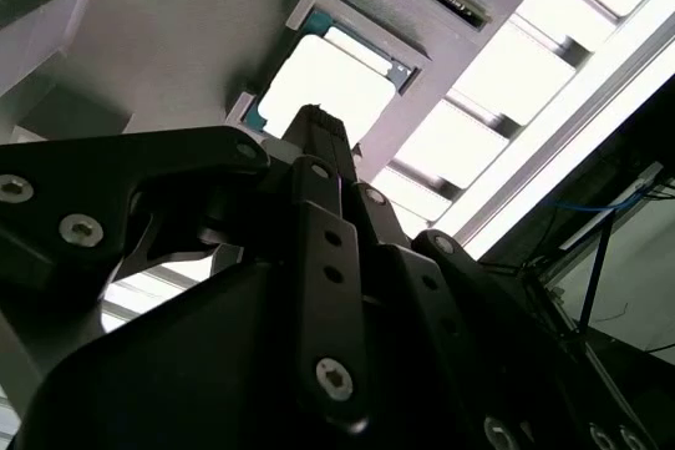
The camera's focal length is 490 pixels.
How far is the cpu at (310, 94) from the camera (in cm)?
19.7
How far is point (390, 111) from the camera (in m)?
0.21
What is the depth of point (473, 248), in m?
0.26
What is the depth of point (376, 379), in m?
0.08
